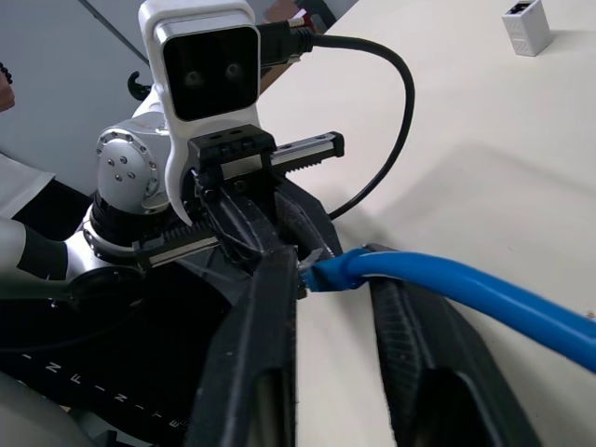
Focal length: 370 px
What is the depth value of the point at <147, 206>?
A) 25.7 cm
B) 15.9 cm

A)

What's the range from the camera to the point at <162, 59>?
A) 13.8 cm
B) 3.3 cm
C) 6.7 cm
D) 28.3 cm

A)

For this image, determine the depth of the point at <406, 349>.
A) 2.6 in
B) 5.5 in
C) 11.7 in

A)

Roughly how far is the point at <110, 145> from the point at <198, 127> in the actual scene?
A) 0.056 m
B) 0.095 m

B)

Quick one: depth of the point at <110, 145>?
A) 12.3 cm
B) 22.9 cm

B)

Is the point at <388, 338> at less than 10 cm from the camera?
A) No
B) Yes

B)

